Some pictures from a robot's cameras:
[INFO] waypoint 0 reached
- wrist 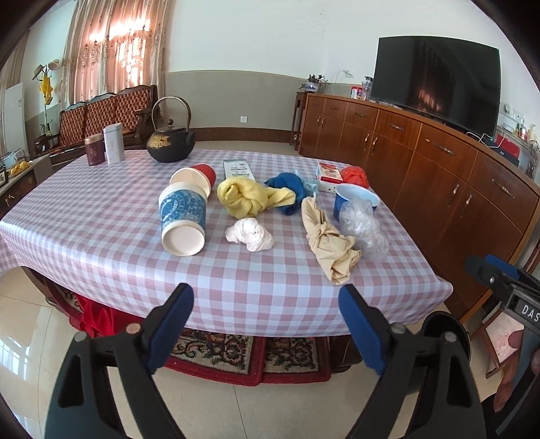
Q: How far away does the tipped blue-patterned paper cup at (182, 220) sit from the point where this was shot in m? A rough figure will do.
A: 0.22 m, roughly.
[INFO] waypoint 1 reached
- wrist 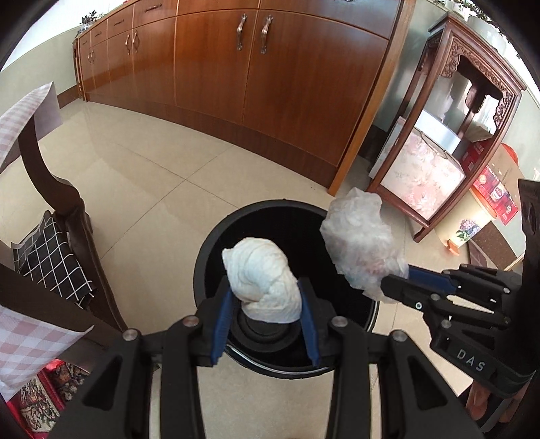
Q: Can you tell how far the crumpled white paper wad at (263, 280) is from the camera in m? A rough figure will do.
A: I'd say 0.09 m.
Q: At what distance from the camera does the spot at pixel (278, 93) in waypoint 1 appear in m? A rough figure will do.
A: Close to 0.54 m.
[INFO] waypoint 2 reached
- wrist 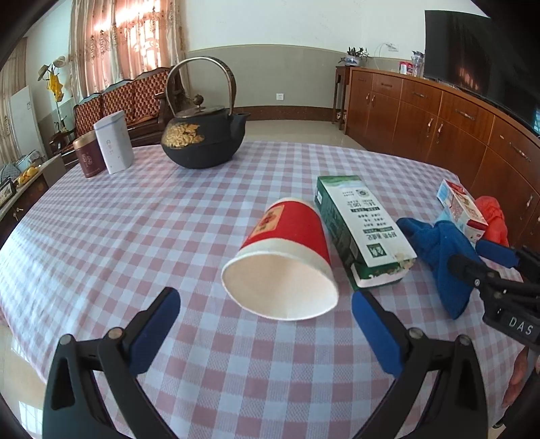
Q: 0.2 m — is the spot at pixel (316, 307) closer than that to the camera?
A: yes
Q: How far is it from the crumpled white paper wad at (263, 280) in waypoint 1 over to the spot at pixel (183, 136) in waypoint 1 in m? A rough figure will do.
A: roughly 0.91 m
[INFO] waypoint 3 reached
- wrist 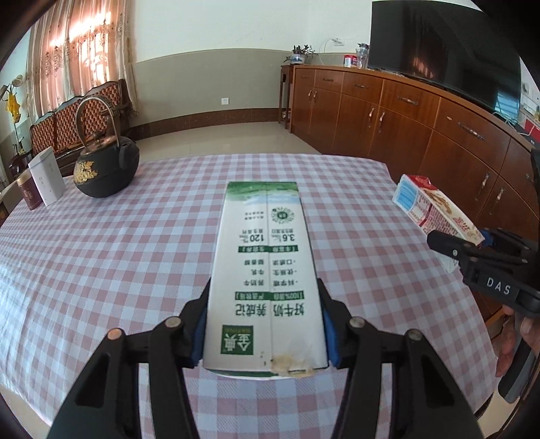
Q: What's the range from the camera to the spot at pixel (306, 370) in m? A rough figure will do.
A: 0.07 m or so.
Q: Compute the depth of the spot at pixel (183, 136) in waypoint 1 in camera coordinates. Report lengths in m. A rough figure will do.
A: The camera is 0.80 m from the spot at pixel (183, 136) in waypoint 1.
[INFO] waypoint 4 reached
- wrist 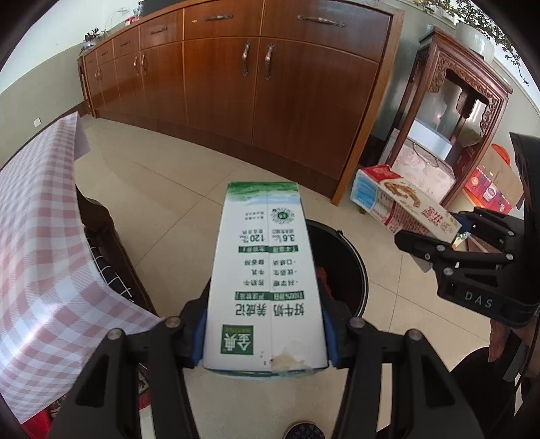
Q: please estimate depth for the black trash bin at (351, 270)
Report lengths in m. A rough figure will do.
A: I'd estimate 0.37 m.
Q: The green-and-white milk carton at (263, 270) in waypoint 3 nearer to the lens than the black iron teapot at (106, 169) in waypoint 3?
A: yes
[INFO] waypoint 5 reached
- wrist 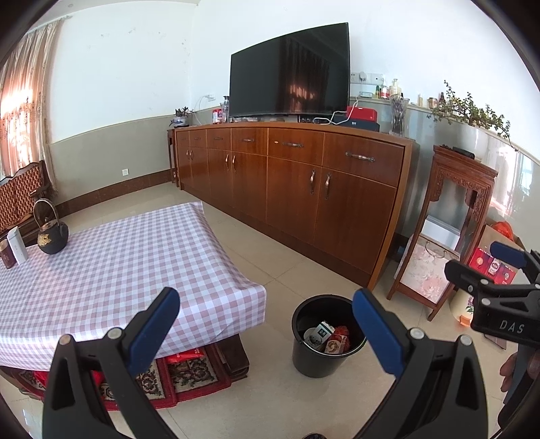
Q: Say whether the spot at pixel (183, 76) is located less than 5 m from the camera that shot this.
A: yes
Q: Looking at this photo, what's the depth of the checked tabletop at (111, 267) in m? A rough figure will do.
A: It's about 0.42 m away.
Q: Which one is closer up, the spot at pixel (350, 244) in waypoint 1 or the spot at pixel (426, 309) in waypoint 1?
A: The spot at pixel (426, 309) in waypoint 1 is closest.
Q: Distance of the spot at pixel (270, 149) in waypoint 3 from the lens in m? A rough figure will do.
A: It's about 1.65 m away.
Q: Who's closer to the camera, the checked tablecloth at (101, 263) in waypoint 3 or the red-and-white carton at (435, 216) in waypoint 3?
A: Should be the red-and-white carton.
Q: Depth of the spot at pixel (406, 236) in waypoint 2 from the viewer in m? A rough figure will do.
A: About 0.19 m from the camera.
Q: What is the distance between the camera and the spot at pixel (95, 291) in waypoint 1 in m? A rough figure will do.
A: It's roughly 0.30 m from the lens.
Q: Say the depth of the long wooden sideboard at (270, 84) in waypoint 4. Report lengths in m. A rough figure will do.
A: 0.58 m.
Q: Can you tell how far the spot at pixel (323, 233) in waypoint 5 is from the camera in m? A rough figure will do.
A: 1.08 m, roughly.
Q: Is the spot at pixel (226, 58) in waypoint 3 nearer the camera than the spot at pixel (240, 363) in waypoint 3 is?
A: no
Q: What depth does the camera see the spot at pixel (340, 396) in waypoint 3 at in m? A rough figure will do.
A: 0.11 m or so.
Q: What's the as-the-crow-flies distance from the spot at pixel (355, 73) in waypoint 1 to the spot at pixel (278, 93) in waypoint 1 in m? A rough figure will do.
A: Just about 0.25 m.
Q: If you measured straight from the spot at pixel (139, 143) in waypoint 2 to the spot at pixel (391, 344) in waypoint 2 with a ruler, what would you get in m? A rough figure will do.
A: Looks like 2.10 m.
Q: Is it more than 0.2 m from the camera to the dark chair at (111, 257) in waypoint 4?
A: yes
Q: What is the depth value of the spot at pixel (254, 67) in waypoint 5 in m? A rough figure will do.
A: Approximately 1.31 m.
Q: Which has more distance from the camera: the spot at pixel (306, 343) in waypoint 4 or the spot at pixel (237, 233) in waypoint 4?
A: Farther: the spot at pixel (237, 233) in waypoint 4
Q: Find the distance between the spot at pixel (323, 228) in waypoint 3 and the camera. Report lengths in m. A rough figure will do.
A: Somewhere near 0.25 m.
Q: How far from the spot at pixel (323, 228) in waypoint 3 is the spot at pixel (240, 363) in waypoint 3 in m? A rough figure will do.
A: Best guess: 0.20 m.
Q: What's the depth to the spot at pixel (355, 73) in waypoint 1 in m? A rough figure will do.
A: About 0.39 m.
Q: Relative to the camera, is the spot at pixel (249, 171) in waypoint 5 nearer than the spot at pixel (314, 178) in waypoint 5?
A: no
